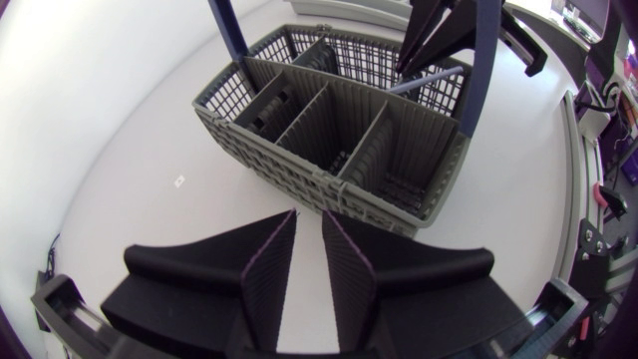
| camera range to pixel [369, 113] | 17.4 centimetres. |
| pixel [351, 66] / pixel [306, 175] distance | 16.4 centimetres. |
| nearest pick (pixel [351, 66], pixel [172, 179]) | Pixel [351, 66]. |
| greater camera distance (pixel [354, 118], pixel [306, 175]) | Pixel [354, 118]. |
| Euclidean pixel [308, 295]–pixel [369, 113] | 17.7 centimetres. |
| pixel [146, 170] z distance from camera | 33.7 centimetres. |
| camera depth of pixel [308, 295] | 19.3 centimetres. |
